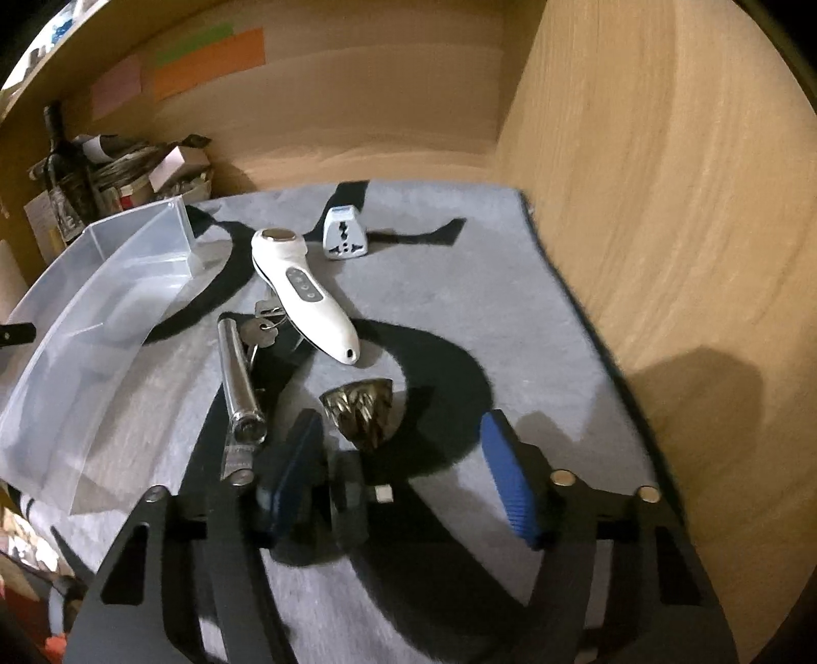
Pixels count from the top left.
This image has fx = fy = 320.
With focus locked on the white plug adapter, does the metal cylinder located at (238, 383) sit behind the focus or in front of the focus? In front of the focus
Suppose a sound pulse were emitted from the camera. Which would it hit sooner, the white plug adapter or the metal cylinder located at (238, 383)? The metal cylinder
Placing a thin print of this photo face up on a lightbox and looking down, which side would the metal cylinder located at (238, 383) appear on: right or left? Left
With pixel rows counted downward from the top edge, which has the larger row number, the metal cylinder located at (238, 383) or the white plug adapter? The metal cylinder
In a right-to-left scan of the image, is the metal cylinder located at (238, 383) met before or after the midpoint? After
